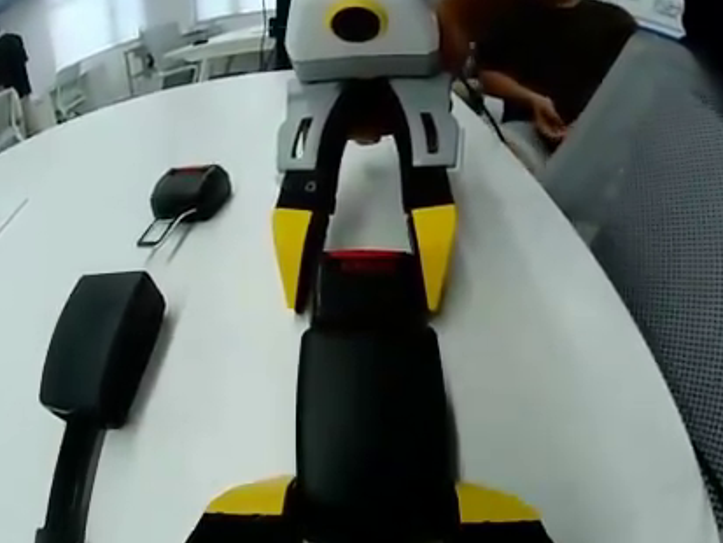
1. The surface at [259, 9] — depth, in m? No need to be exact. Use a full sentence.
The depth of the surface at [259, 9] is 3.28m.
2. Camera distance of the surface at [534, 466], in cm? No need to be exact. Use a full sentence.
The surface at [534, 466] has a depth from the camera of 12cm.
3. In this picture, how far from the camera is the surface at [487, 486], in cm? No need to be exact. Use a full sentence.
The z-distance from the camera to the surface at [487, 486] is 11cm.
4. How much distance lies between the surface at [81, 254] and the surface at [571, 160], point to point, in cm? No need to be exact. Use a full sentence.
Taking depth into account, the surface at [81, 254] and the surface at [571, 160] are 40cm apart.
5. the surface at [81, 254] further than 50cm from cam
Nope.
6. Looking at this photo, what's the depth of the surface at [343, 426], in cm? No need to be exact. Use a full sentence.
The surface at [343, 426] has a depth from the camera of 11cm.
